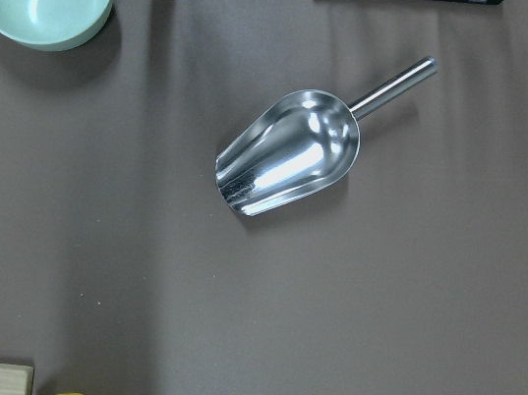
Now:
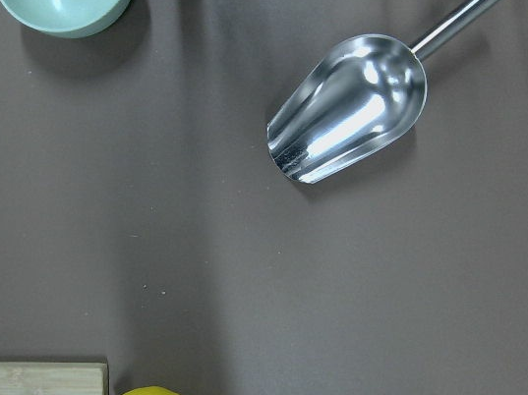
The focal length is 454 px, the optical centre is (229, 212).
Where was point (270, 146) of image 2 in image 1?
[218, 176]
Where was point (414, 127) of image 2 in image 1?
[347, 176]
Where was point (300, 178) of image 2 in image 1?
[242, 209]
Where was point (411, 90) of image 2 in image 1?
[347, 144]
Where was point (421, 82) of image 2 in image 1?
[355, 137]
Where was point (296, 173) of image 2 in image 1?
[239, 204]
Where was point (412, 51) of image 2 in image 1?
[350, 110]
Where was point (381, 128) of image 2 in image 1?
[319, 173]
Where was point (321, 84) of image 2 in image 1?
[270, 127]
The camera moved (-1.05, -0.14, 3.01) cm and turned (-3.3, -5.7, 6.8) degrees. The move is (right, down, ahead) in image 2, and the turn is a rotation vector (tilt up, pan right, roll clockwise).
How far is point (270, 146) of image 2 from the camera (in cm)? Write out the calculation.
In image 1: (218, 176)
Lens distortion: small
Without the rotation = (218, 176) rotated by (3.3, 5.7, -6.8) degrees = (257, 148)
Disparity in x = 257 - 270 = -13 px
Pixels from centre = 257 - 229 = 28 px
Depth = (focal length × move right - pixels from centre × move ahead) / disparity = (454 × (-1.05) - 28 × 3.01) / (-13) = (-476.7 - 84.28) / (-13) = -560.98 / (-13) = 43.2 cm
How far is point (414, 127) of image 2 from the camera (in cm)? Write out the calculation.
In image 1: (347, 176)
Lens distortion: small
Without the rotation = (347, 176) rotated by (3.3, 5.7, -6.8) degrees = (391, 131)
Disparity in x = 391 - 414 = -23 px
Pixels from centre = 391 - 229 = 162 px
Depth = (focal length × move right - pixels from centre × move ahead) / disparity = (454 × (-1.05) - 162 × 3.01) / (-23) = (-476.7 - 487.62) / (-23) = -964.32 / (-23) = 41.9 cm
